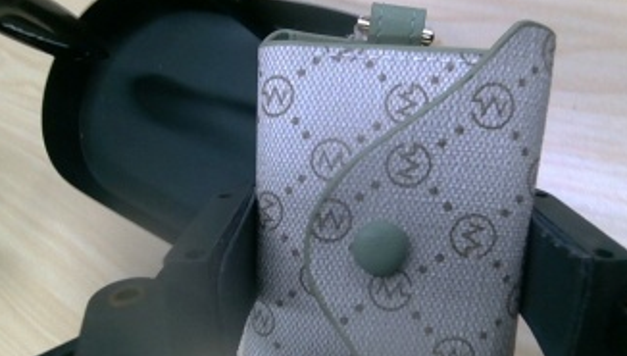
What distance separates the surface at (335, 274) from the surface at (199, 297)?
2.6 cm
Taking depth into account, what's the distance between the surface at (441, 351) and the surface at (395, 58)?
5.6 cm
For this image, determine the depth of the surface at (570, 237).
7.0 cm
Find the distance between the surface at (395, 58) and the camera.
7.5 cm
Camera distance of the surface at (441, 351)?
7.9 cm
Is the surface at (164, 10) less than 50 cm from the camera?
Yes
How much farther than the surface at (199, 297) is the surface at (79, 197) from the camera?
25.4 cm
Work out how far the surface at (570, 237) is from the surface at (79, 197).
33.4 cm
